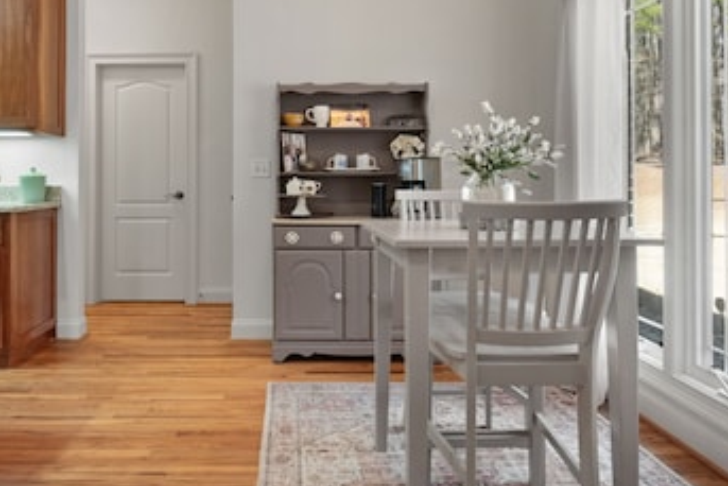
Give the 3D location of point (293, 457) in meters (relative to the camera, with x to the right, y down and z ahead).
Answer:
(-0.28, 0.81, 2.60)

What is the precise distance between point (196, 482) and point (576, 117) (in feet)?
8.22

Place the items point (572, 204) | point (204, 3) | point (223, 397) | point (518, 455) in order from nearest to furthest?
point (572, 204), point (518, 455), point (223, 397), point (204, 3)

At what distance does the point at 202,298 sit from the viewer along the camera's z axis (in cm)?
562

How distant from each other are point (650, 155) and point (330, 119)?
6.36 ft

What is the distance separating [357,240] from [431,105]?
1.15m

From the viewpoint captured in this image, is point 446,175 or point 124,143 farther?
point 124,143

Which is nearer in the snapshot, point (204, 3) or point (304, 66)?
point (304, 66)

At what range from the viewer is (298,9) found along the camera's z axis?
4.25 meters

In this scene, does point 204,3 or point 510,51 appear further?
point 204,3

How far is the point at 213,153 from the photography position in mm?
5498

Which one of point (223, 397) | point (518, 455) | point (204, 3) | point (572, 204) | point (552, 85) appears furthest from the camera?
point (204, 3)

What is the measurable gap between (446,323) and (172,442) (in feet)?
4.20

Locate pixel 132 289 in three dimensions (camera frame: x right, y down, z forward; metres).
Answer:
(-2.02, 0.40, 5.61)

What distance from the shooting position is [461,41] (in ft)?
14.5

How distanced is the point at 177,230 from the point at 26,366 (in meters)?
2.07

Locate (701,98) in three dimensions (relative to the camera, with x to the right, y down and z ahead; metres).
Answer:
(1.35, -0.60, 2.76)

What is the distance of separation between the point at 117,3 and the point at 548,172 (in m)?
3.77

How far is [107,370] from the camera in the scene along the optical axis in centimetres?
369

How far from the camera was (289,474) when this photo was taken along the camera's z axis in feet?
8.08

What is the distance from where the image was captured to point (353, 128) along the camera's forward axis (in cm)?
422

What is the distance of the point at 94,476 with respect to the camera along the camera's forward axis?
7.85ft

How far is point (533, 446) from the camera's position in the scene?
2324 millimetres
